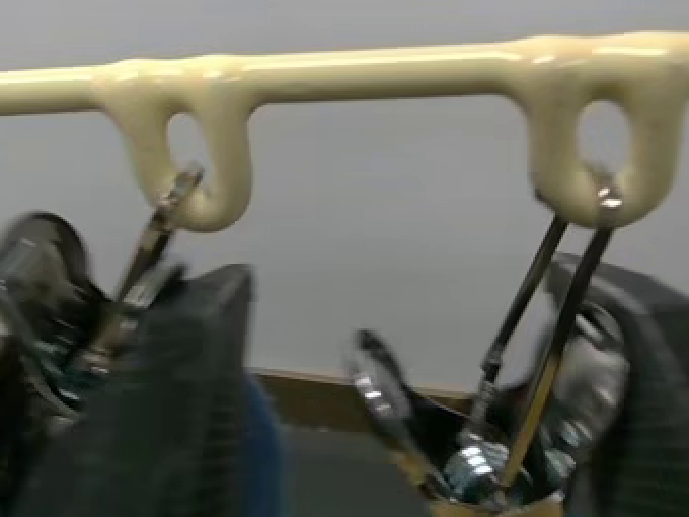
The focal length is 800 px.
Which one is more in the foreground, the spot at [41, 378] or the spot at [637, 438]? Format: JSON
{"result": "spot at [637, 438]"}

Is the spot at [608, 90] nearer to the point the photo was taken from than the spot at [221, 199]? Format: JSON
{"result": true}

Distance of the metal clip at [495, 497] from the lens? Report lengths in inches. Format: JSON
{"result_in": 3.6}

I want to know how far the spot at [185, 392] is from the camera. Report lengths in inches. Format: JSON
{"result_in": 2.9}

Find out if the spot at [238, 315] is farther than 2.1 in from the camera
Format: JSON
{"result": true}

Depth of the spot at [195, 410] from the viewer? Report lengths in inches. Format: JSON
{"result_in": 2.8}

